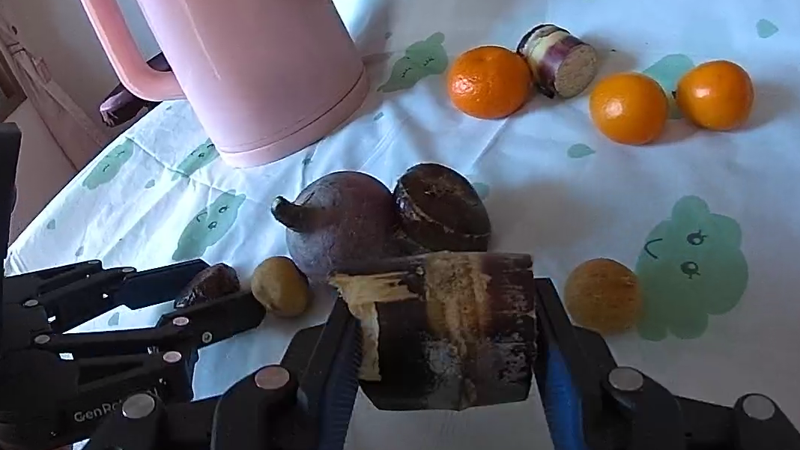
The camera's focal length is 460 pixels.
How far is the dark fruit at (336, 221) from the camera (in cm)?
18.7
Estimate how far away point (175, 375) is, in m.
0.124
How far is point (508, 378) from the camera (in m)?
0.088
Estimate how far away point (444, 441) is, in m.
0.130
